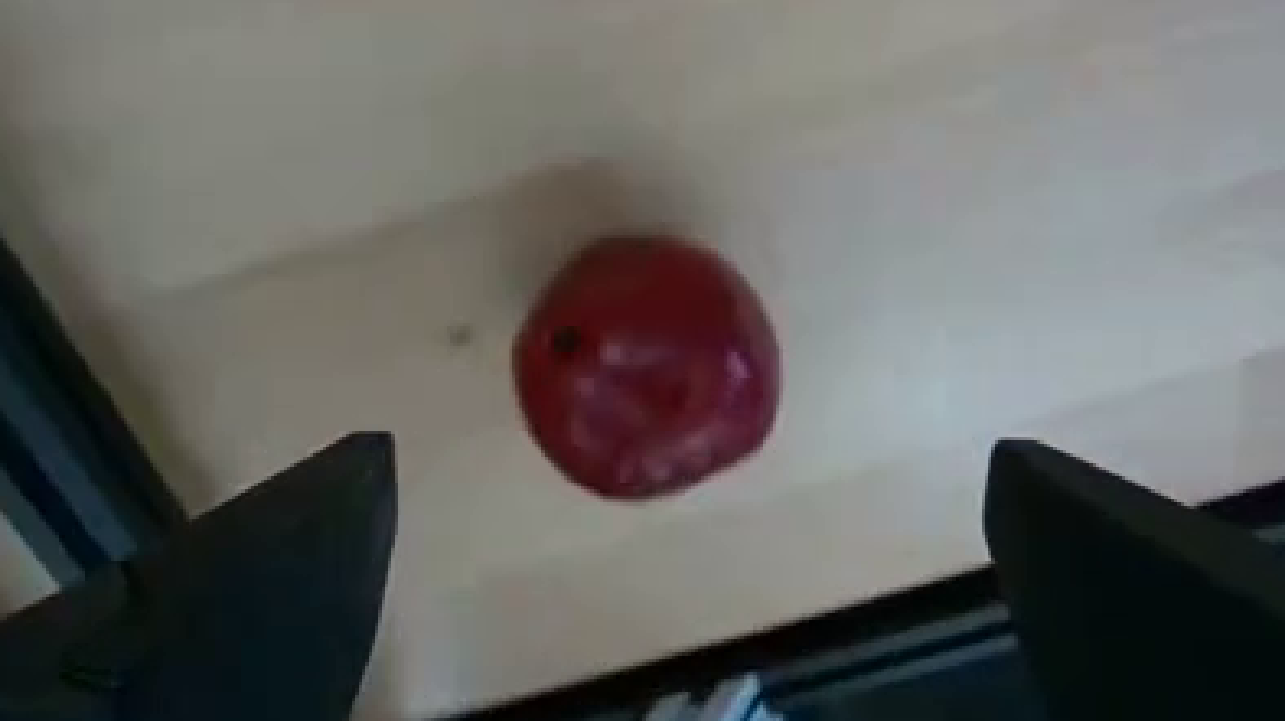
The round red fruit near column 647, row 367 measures 4.7 cm across.
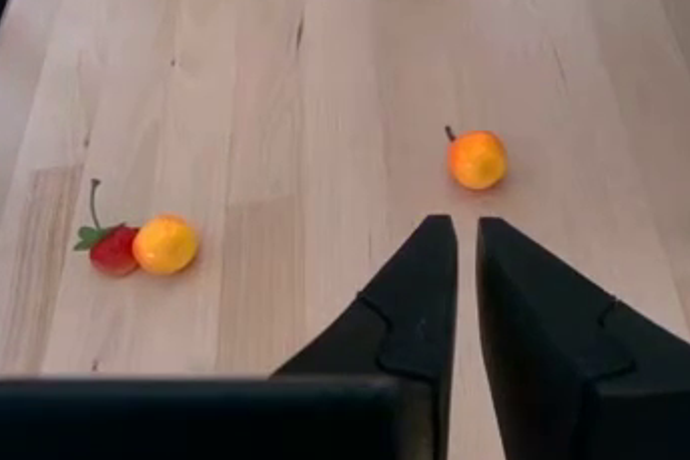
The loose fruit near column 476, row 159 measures 3.2 cm across.
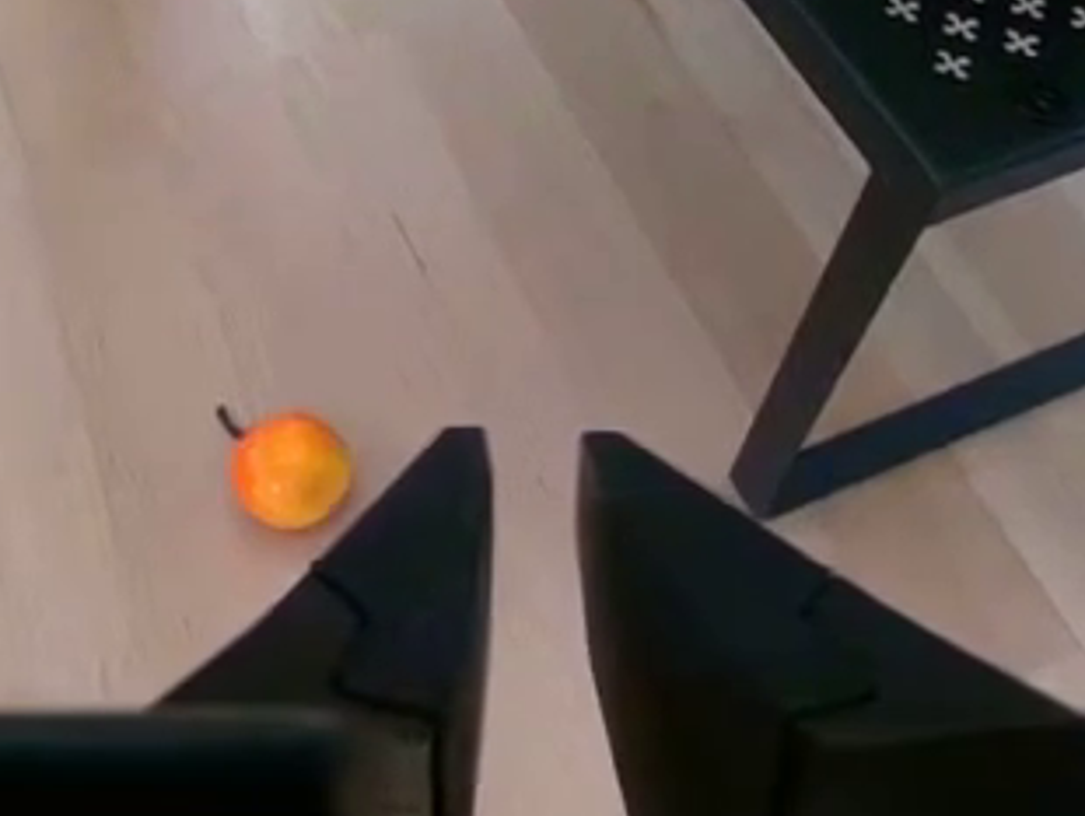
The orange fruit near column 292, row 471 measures 3.3 cm across.
